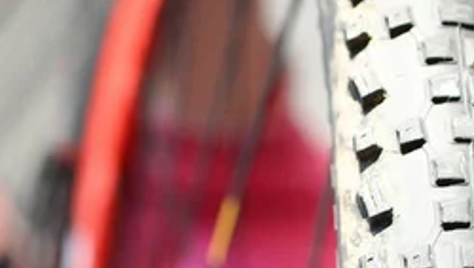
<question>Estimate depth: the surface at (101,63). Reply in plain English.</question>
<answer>The surface at (101,63) appears at a camera distance of 81.3 cm.</answer>
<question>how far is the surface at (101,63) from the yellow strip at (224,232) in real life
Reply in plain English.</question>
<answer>The distance from the yellow strip at (224,232) to the surface at (101,63) is 10.2 cm.</answer>
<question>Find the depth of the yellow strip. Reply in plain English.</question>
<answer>In this image, the depth of the yellow strip is roughly 79.4 cm.</answer>
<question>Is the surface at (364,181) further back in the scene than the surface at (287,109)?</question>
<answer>no</answer>
